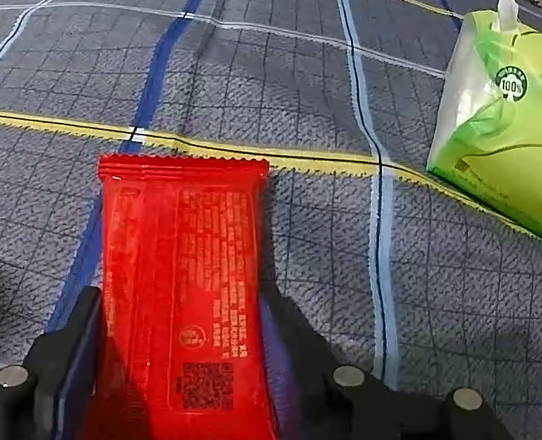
Of point (423, 44) and point (147, 375), the one farther from the camera is point (423, 44).
Comparing how far point (196, 9) and point (89, 99) are from the camera, the nearer is point (89, 99).
The Euclidean distance from point (147, 375) to point (485, 170) measures 0.147 m.
The camera's distance to point (441, 89) comes out to 0.225 m.
